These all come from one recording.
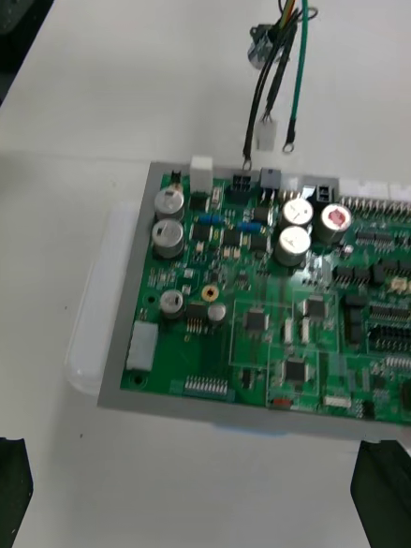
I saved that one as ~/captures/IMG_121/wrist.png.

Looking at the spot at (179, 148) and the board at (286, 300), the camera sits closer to the board at (286, 300).
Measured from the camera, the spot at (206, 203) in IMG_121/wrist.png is nine inches away.
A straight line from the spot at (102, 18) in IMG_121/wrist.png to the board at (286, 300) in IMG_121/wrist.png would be twenty-three inches long.
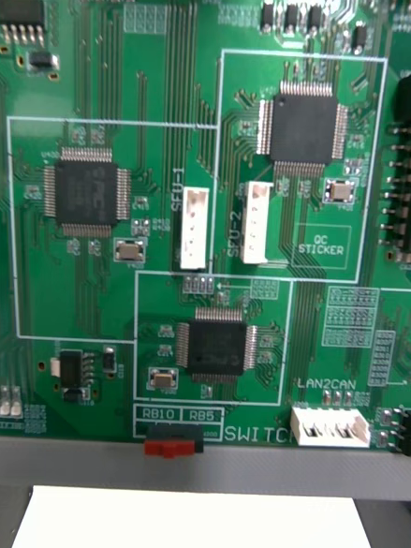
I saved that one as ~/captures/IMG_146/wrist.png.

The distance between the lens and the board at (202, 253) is two inches.
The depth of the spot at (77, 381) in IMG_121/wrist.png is nine inches.
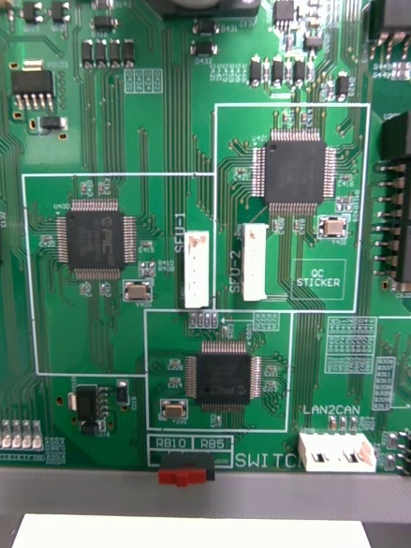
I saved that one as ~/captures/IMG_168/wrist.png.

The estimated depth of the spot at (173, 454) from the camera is three inches.
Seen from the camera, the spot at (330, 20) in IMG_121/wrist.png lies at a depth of twenty-two inches.
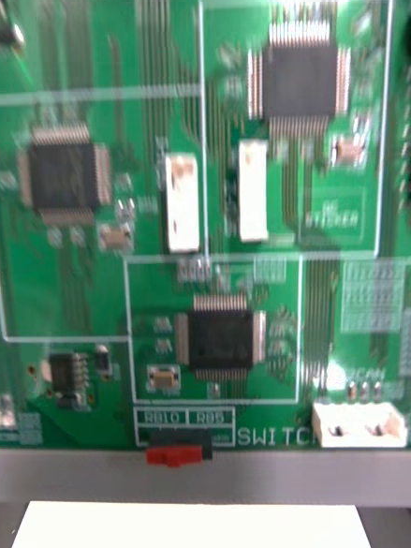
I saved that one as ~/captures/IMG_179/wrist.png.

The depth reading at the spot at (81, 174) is two inches.
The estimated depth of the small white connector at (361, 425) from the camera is two inches.
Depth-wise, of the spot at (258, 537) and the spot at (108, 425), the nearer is the spot at (108, 425).
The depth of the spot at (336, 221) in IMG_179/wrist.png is two inches.
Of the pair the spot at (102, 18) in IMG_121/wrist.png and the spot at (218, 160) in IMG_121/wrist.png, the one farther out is the spot at (102, 18) in IMG_121/wrist.png.
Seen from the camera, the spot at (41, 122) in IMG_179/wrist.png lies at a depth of two inches.
